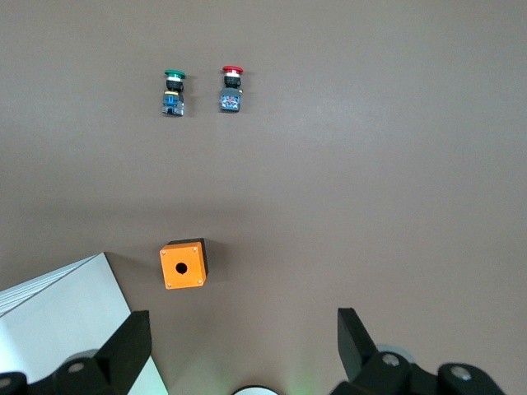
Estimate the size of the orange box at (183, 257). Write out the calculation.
Physical span ≈ 8.8 cm
Edges: (181, 240), (187, 286)
Apparent span = √((187 - 181)² + (286 - 240)²) = 46 px
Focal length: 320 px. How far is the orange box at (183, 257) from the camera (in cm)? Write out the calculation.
Distance from the camera = focal length × physical span / apparent span = 320 × 8.8 / 46 = 61.2 cm
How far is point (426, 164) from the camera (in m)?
0.627
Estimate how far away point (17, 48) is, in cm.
59.7
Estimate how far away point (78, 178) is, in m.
0.633
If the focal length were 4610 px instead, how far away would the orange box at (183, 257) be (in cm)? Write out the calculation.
Distance from the camera = focal length × physical span / apparent span = 4610 × 8.8 / 46 = 881.9 cm
